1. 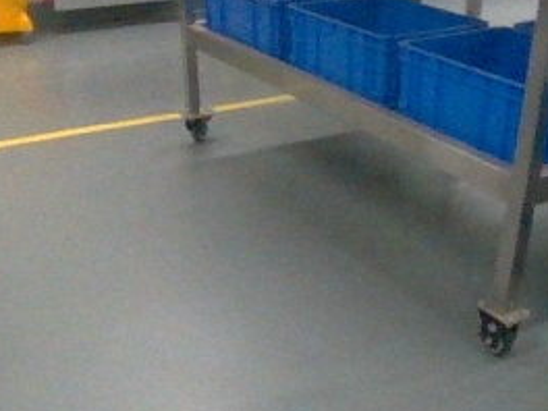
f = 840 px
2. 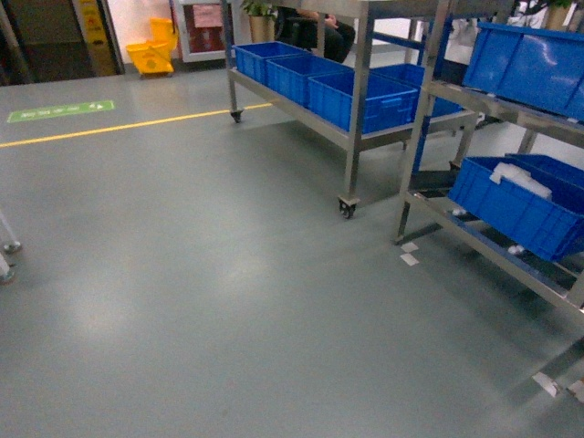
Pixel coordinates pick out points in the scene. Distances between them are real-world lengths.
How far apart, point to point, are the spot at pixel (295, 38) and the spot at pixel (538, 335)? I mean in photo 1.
3.3 feet
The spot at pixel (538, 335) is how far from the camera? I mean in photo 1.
5.9 feet
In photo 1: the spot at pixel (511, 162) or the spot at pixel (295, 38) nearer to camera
the spot at pixel (511, 162)
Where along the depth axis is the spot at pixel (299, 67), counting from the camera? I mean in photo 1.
7.4 feet
